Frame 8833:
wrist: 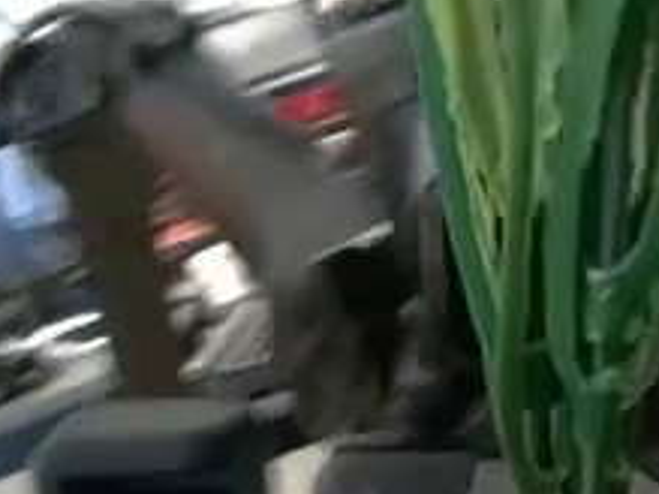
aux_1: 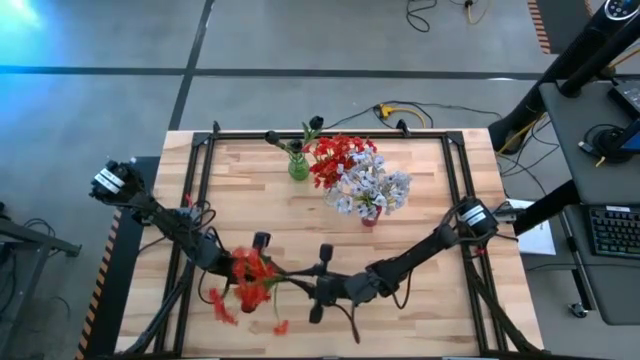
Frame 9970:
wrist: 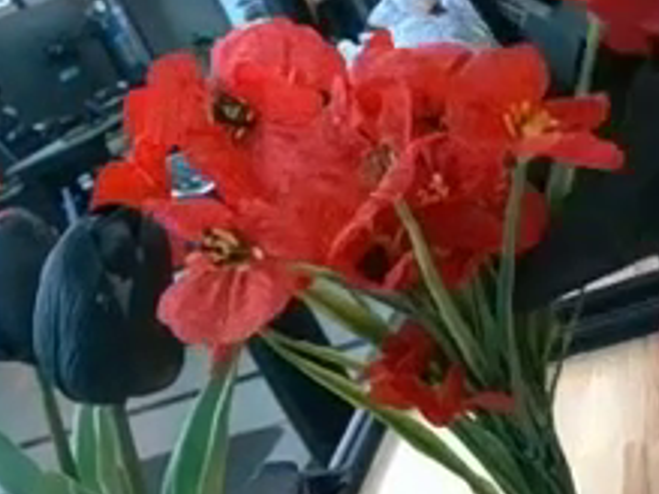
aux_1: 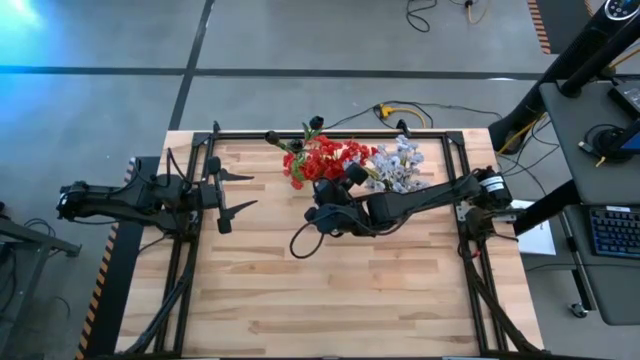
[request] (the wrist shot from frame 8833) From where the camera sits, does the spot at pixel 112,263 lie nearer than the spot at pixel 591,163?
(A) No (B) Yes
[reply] A
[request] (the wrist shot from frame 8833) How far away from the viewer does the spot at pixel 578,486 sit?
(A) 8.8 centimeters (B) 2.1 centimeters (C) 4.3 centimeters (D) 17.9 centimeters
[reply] A
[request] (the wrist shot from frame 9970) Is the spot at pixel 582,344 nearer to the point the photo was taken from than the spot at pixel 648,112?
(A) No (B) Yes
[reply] A
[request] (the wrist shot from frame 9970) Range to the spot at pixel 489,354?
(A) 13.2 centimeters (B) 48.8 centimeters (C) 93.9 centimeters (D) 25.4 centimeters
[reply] D
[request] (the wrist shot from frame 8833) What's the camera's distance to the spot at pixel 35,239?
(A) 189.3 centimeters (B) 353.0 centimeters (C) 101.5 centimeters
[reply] C
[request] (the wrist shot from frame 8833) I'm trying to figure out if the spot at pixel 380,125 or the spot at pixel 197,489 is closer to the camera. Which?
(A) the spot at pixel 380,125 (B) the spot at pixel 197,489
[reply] B
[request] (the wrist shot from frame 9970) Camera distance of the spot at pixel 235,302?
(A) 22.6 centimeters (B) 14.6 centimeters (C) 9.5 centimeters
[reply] A
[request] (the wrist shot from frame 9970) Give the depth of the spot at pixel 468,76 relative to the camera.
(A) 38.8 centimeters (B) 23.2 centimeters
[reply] B
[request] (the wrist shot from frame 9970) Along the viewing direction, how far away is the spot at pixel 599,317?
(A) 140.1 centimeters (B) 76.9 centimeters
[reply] B
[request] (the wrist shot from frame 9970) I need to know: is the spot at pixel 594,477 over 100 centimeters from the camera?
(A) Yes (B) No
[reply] B
